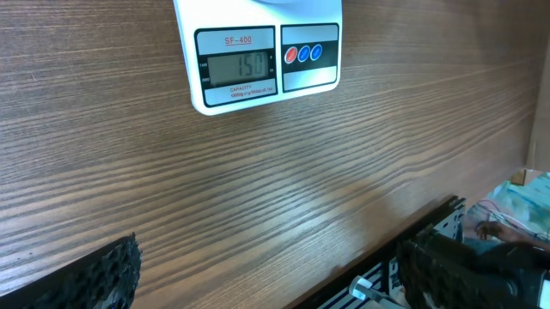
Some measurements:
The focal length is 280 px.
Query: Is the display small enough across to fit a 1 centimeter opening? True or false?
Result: false
